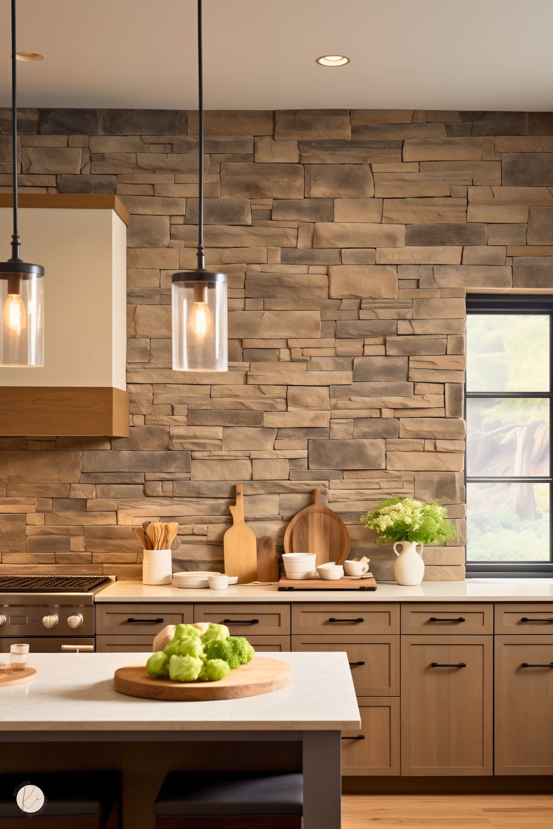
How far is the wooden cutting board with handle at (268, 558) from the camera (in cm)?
412.9
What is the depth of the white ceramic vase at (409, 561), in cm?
397.1
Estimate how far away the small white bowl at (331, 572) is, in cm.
385.9
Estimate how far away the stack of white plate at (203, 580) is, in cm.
390.0
